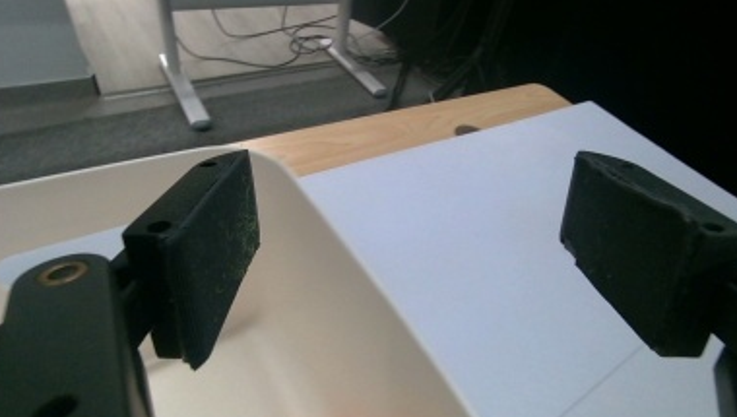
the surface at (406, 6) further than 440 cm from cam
no
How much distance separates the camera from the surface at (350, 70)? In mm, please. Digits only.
2028
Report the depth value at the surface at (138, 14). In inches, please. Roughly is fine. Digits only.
83
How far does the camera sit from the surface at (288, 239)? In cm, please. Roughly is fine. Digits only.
23
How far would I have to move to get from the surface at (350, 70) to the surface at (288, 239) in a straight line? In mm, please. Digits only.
1922
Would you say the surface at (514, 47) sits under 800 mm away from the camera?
no
